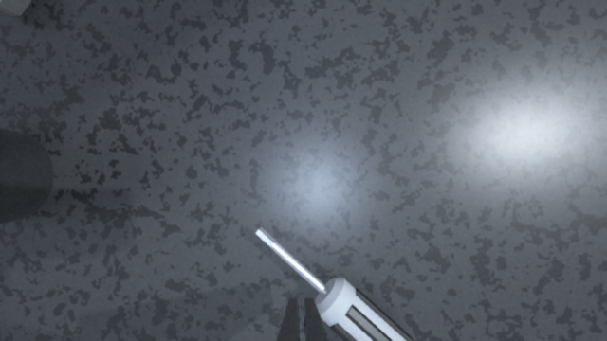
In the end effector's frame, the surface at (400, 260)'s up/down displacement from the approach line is 0.4 inches up.
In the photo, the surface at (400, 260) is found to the right of the gripper.
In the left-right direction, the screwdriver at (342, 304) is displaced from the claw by 0.7 inches right.
